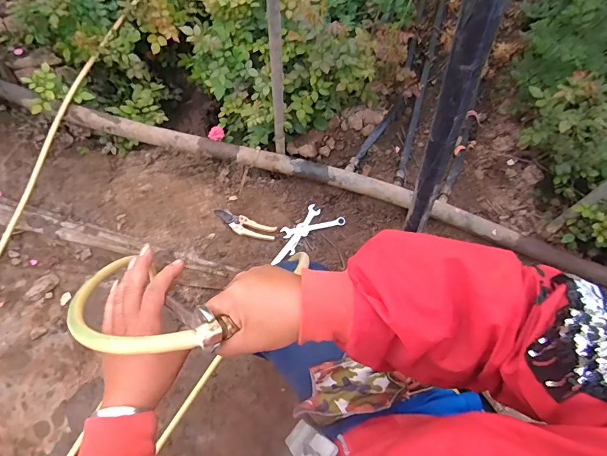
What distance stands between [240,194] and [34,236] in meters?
0.550

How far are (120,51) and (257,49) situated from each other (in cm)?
41.3

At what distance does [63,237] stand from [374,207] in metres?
0.841

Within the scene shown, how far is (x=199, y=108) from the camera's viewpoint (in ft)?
5.026

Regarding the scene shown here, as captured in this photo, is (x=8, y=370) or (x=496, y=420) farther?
(x=8, y=370)

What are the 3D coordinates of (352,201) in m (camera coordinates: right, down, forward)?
(0.138, -0.074, 1.095)

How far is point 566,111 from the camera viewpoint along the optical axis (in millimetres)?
859

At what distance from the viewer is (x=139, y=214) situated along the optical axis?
1084 millimetres

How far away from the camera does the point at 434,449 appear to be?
0.896 ft

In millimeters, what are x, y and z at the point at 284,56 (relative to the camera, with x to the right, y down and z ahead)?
(-50, -461, 1048)

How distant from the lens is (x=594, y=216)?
91.8cm

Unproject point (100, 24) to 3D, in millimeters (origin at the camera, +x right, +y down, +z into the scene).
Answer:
(-601, -601, 1161)

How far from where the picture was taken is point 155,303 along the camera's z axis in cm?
39.3

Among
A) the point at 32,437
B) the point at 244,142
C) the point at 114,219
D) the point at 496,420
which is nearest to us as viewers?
the point at 496,420

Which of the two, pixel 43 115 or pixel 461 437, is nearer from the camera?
pixel 461 437

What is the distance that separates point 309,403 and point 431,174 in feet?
1.025

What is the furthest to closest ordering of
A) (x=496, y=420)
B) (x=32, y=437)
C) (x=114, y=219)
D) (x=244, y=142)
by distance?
(x=244, y=142)
(x=114, y=219)
(x=32, y=437)
(x=496, y=420)

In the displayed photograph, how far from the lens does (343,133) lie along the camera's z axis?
1.137m

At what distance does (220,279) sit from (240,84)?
57.3 centimetres

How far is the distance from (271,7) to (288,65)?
0.431 meters

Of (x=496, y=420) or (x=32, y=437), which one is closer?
(x=496, y=420)

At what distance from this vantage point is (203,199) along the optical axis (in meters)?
1.098

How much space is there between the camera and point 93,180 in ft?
3.729
